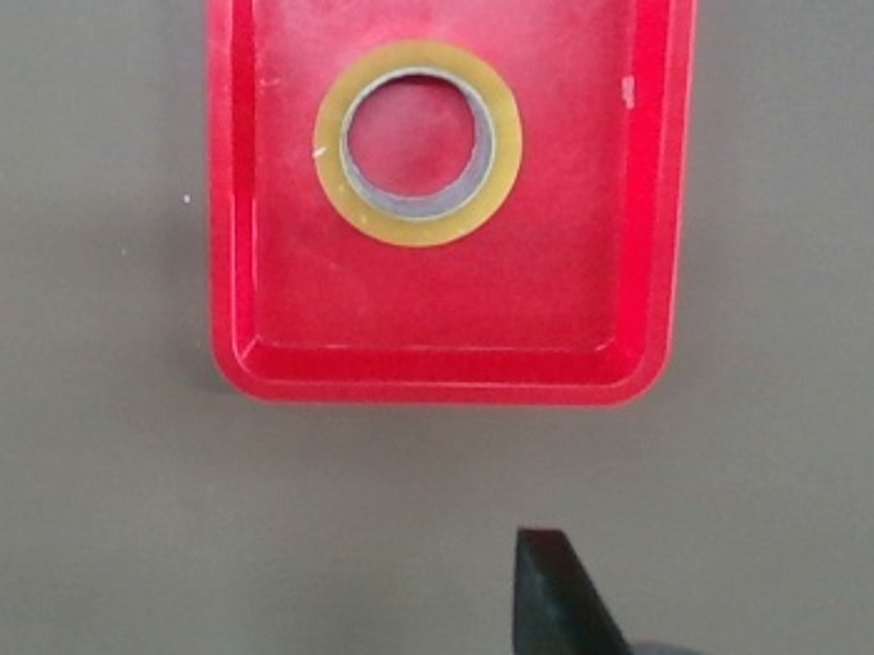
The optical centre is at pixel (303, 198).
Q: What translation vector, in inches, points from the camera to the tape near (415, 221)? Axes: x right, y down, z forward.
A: [2.4, 0.5, 21.0]
